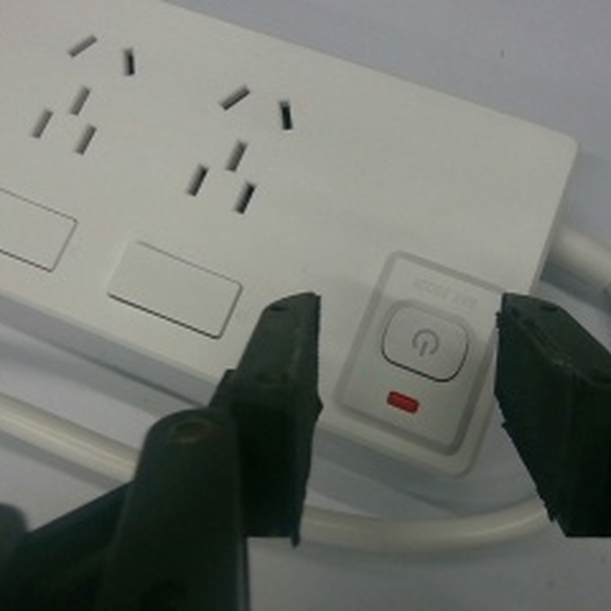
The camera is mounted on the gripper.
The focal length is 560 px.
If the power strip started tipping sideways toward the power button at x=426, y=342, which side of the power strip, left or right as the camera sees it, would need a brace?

right

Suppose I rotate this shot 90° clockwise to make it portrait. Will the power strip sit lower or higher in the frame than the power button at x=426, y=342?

higher

